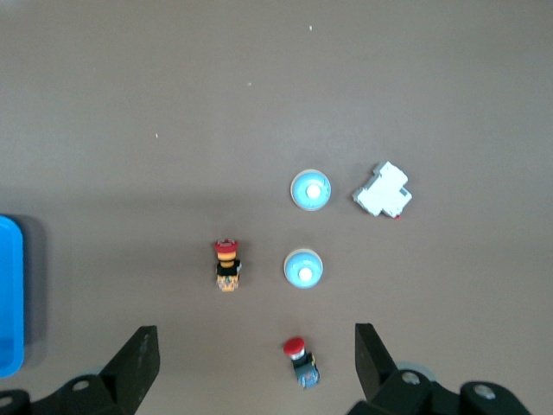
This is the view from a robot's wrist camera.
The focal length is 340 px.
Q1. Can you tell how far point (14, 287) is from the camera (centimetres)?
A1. Roughly 51.7 centimetres.

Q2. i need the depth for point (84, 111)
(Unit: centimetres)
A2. Maybe 51.9 centimetres.

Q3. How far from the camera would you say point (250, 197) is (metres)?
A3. Its depth is about 0.546 metres.

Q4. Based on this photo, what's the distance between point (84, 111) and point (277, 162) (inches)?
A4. It's about 12.3 inches.

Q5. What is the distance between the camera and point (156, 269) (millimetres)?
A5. It's roughly 554 millimetres from the lens.

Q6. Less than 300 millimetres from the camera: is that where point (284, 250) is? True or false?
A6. false

